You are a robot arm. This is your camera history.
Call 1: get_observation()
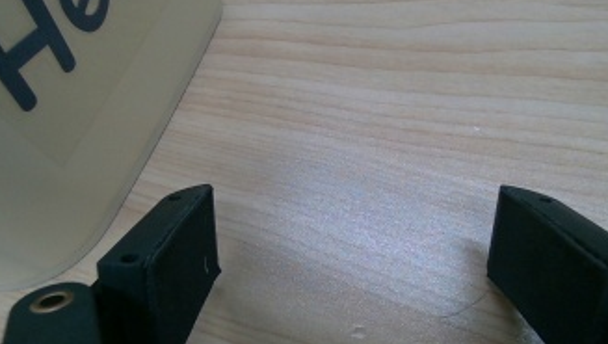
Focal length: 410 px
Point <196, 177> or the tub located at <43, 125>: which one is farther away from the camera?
point <196, 177>
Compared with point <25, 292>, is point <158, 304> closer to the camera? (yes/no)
Yes
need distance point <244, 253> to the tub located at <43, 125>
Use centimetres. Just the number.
5.7
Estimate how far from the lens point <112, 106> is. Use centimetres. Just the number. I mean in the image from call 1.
11.2
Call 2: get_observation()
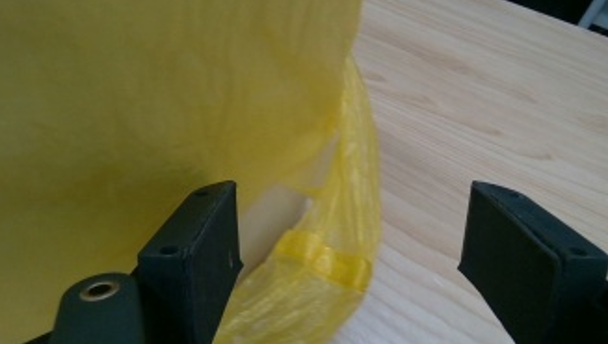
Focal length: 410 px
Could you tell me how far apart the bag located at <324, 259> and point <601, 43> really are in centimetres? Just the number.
37.1
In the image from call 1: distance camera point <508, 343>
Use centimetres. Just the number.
9.2
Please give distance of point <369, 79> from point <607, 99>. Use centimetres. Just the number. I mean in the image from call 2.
18.6
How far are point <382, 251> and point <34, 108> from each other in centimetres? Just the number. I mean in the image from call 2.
14.1
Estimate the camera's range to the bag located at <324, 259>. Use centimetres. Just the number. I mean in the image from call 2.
17.0
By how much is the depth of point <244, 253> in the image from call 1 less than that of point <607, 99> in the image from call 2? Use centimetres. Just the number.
18.7
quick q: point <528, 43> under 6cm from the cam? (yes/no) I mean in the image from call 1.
No
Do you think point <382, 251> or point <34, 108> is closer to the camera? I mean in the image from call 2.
point <34, 108>
